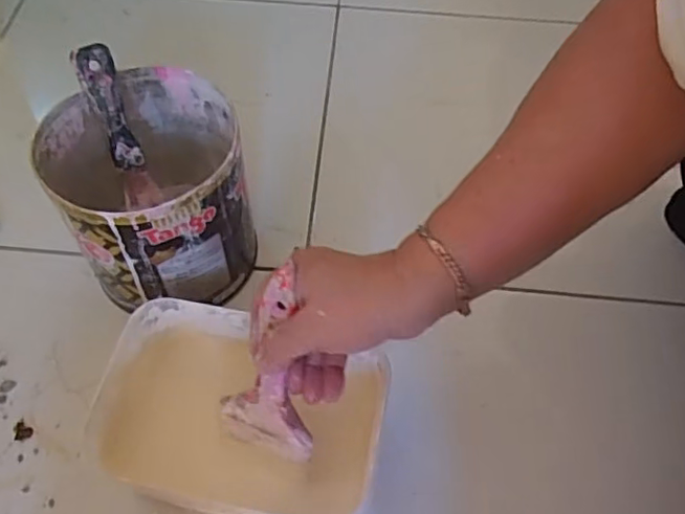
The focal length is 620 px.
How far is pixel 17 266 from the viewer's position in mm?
568

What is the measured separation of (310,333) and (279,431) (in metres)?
0.10

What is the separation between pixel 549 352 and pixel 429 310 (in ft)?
0.81

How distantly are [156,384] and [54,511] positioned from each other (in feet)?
0.40

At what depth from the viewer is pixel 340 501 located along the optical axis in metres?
0.45

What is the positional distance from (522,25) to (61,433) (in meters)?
0.67

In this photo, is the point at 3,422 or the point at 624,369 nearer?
the point at 3,422

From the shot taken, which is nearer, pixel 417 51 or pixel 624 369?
pixel 624 369

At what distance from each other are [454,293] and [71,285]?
370 mm

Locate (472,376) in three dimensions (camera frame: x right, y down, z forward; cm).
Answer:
(11.3, 10.3, 54.0)

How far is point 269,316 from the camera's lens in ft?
1.29

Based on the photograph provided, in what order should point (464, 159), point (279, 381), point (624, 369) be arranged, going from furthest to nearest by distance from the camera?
point (464, 159) → point (624, 369) → point (279, 381)

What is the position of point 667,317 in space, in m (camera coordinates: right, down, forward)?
(0.295, 0.055, 0.571)

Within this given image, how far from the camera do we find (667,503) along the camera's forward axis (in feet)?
1.63

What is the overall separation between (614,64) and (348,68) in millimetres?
445

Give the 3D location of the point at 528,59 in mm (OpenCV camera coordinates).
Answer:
(216, -230, 734)

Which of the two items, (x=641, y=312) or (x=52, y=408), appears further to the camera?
(x=641, y=312)

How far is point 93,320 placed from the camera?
1.767 feet

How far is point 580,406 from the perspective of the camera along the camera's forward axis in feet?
1.77

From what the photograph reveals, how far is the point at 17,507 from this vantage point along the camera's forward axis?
458 mm

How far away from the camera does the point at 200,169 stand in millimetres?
596

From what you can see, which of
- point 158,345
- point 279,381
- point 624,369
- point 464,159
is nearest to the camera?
point 279,381

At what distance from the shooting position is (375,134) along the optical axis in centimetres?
69.7
